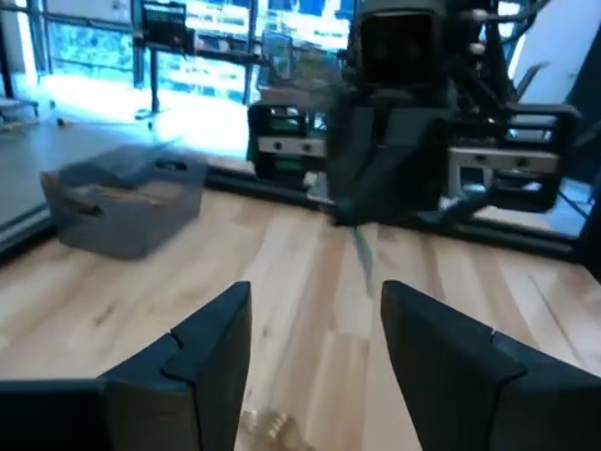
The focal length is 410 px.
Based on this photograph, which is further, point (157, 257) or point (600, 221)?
point (600, 221)

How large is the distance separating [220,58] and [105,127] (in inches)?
50.00

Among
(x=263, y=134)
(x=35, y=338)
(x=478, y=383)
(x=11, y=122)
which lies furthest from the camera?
(x=11, y=122)

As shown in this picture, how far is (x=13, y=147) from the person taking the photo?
2.98 m

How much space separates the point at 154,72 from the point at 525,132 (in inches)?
164.81

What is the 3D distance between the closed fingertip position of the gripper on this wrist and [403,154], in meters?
0.11

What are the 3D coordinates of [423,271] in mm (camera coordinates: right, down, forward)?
(165, 62, 553)

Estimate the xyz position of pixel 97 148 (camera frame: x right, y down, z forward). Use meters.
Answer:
(-1.654, -0.625, 3.211)

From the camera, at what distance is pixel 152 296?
0.42 m

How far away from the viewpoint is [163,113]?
3.98 metres

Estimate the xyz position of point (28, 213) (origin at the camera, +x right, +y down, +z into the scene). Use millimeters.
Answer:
(-1490, -65, 2133)

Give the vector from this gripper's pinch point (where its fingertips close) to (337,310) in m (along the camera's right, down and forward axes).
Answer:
(0.035, 0.072, 0.336)

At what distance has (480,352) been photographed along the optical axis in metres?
0.07

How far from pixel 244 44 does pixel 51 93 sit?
2068mm

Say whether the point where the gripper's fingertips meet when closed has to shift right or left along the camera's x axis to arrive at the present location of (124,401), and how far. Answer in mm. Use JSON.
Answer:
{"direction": "left", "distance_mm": 21}

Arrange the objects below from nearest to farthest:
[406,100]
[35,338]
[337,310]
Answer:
[406,100]
[35,338]
[337,310]

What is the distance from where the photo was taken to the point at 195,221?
23.08 inches

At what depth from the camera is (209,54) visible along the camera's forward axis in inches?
144.49

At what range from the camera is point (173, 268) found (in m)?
0.47

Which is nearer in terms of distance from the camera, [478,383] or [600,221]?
[478,383]

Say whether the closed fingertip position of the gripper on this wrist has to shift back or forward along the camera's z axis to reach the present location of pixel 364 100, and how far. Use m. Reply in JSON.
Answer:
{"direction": "forward", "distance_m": 0.124}

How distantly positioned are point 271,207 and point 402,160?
1.599ft

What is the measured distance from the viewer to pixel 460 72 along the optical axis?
0.23 m

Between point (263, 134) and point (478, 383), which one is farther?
point (263, 134)

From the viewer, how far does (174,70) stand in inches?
149.70

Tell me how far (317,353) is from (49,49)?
16.072 feet

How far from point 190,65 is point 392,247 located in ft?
12.11
